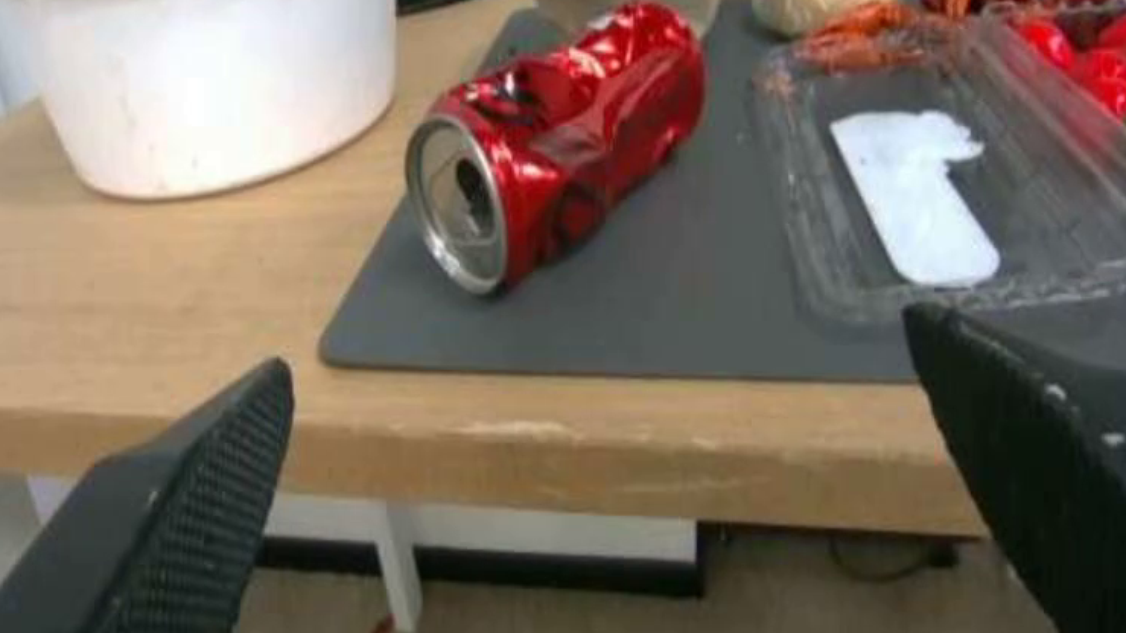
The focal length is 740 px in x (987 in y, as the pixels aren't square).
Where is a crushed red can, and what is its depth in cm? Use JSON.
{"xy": [519, 160], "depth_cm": 26.6}
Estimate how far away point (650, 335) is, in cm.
26.2
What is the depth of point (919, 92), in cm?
36.6
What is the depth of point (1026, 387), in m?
0.088
